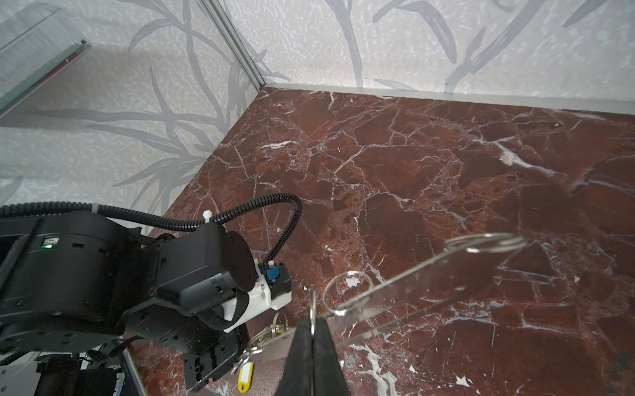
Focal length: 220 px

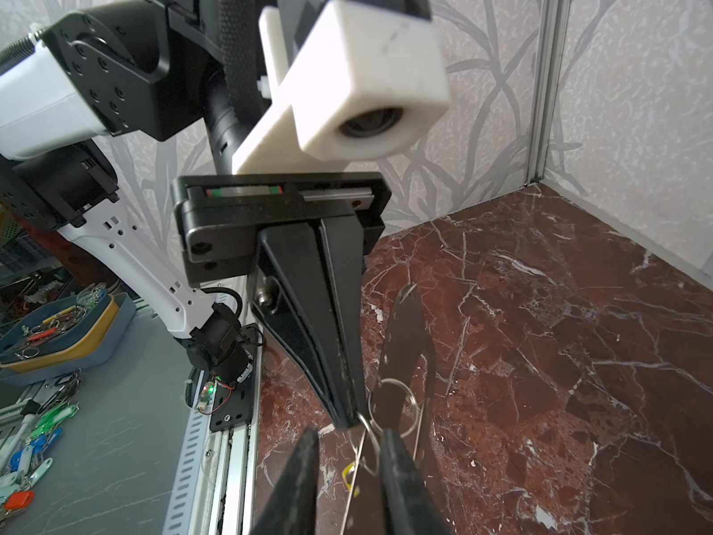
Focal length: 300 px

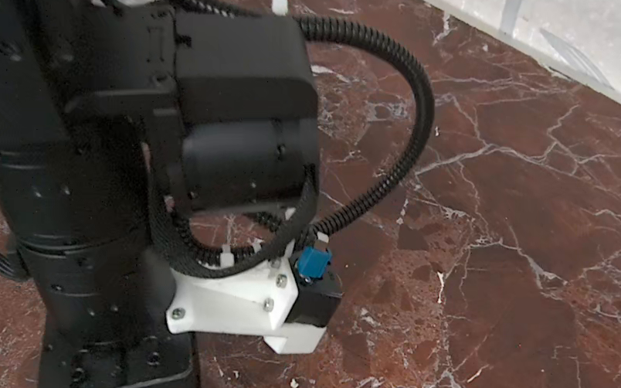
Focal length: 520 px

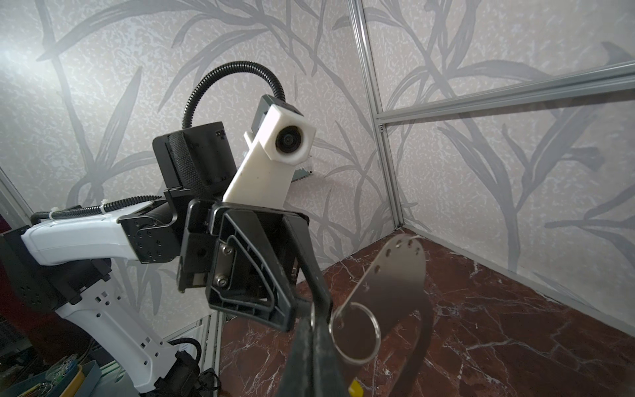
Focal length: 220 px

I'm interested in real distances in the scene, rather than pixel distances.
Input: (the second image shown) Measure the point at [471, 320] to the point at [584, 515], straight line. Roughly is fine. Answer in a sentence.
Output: A straight line from the point at [471, 320] to the point at [584, 515] would be 256 mm long.
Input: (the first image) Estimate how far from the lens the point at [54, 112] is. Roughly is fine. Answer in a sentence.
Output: Relative to the camera, the point at [54, 112] sits at a depth of 454 mm.
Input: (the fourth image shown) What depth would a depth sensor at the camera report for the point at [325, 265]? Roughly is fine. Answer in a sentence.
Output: The range from the camera to the point at [325, 265] is 873 mm.
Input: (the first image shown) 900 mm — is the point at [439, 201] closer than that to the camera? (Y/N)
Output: Y
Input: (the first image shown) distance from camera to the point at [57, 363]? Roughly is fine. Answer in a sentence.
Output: The picture puts the point at [57, 363] at a depth of 319 mm.
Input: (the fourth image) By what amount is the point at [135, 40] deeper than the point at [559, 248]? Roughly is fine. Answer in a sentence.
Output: The depth gap between the point at [559, 248] and the farther point at [135, 40] is 110 mm.
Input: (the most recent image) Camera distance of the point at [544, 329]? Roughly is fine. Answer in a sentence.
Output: The distance between the lens and the point at [544, 329] is 411 mm.
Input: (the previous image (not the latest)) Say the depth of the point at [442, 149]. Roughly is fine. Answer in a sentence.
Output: The depth at the point at [442, 149] is 493 mm.
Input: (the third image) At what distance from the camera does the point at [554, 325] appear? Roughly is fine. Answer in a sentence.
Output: Relative to the camera, the point at [554, 325] sits at a depth of 362 mm.
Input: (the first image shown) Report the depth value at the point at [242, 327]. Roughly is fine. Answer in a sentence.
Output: From the lens, the point at [242, 327] is about 279 mm away.
